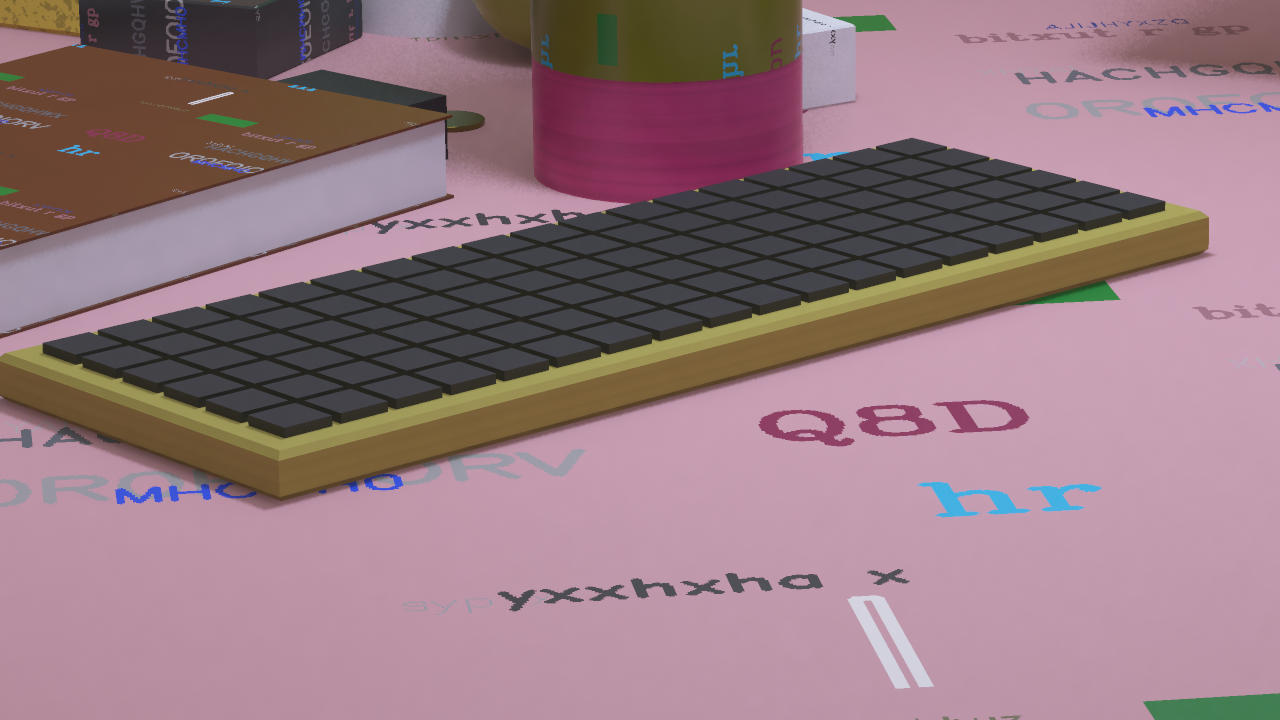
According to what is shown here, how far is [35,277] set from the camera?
5.136ft

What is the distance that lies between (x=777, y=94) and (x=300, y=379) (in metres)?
0.298

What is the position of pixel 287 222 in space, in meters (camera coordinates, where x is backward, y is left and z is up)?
(-1.648, 0.109, 0.043)

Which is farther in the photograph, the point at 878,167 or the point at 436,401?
the point at 878,167

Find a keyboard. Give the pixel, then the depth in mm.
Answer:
(590,314), 1512 mm

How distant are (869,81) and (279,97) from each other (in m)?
0.235

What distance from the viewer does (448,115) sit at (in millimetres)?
1697

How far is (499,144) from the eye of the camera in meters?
1.772

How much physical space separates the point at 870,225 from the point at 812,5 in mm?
378

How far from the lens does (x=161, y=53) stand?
1.872m

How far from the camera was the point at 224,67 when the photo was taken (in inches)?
73.31

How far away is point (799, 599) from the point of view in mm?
1324

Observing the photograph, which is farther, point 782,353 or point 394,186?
point 394,186

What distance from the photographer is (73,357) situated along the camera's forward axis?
58.28 inches

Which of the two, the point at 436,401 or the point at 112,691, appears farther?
the point at 436,401

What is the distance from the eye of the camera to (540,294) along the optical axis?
1.532m

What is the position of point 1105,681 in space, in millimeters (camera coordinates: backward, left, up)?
(-1264, -111, -76)

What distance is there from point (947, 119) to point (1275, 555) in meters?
0.468
